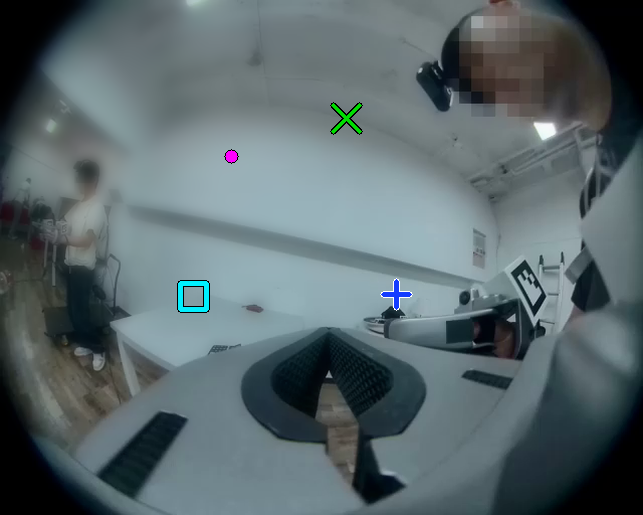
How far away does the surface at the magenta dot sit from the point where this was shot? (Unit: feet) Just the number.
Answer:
3.7
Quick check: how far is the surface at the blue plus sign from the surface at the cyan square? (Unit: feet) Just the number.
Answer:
6.4
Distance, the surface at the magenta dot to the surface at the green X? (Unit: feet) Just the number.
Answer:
4.1
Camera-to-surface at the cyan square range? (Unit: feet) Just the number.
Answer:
3.8
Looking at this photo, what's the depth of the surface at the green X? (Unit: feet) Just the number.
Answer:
4.3
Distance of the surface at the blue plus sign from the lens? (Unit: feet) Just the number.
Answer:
4.5
